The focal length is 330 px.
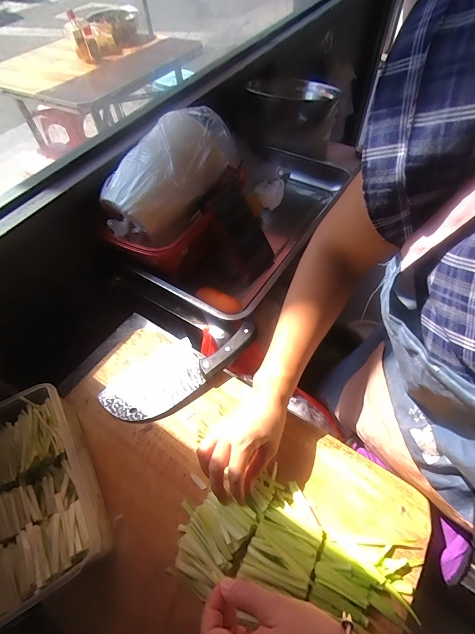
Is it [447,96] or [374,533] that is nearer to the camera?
[447,96]

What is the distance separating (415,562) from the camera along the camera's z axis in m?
0.36

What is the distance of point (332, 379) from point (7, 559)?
1.647ft

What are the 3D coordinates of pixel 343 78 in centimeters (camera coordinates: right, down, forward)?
(38.5, -86.3, 119.9)

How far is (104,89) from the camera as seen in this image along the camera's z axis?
1615 mm

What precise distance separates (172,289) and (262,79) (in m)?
0.59

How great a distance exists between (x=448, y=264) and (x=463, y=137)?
73mm

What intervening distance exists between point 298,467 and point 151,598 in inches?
8.46

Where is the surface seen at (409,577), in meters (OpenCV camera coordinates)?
(0.183, 0.278, 0.354)

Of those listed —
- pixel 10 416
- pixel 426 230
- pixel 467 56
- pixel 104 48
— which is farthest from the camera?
pixel 104 48

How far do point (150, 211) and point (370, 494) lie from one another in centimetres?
49.8

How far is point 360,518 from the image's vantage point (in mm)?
389

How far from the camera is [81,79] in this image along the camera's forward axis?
1.40 metres

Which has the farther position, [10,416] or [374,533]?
[10,416]

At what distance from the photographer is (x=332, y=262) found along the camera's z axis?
0.38 meters

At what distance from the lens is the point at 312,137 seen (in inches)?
31.49

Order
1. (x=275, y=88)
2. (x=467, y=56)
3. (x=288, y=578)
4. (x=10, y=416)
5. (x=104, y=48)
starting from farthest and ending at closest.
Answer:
1. (x=104, y=48)
2. (x=275, y=88)
3. (x=10, y=416)
4. (x=288, y=578)
5. (x=467, y=56)

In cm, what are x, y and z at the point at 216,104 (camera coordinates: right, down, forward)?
(-4.5, -44.2, 68.9)

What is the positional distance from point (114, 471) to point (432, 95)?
49.1cm

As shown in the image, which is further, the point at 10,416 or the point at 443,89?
the point at 10,416

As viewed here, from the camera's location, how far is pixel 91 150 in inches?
21.68

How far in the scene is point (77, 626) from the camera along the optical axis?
35.2 cm

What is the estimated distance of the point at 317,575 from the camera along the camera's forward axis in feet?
1.13
